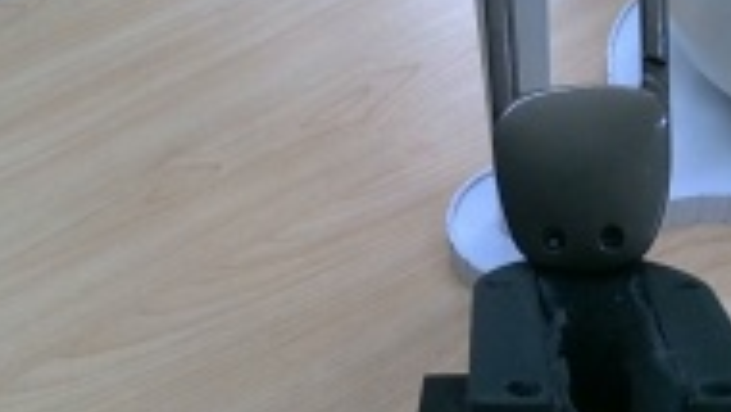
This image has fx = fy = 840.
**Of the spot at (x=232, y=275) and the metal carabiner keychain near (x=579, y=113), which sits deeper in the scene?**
The spot at (x=232, y=275).

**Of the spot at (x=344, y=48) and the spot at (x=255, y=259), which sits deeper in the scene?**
The spot at (x=344, y=48).

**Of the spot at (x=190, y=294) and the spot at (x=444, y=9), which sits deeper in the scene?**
The spot at (x=444, y=9).

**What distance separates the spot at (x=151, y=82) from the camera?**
Around 40.7 cm.

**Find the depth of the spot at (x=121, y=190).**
Around 36.3 cm.

